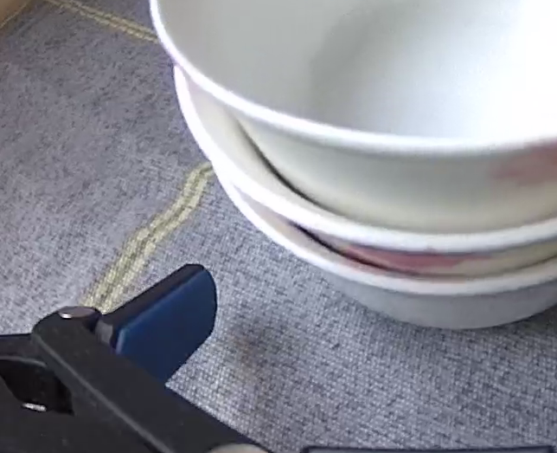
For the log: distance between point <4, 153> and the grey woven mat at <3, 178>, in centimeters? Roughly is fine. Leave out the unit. 1
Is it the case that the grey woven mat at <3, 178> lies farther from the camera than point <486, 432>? Yes.
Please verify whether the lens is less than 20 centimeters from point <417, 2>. Yes.
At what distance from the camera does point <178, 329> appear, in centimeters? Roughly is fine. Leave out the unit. 13
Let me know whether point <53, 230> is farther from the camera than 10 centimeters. Yes.
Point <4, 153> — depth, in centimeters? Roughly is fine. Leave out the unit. 22
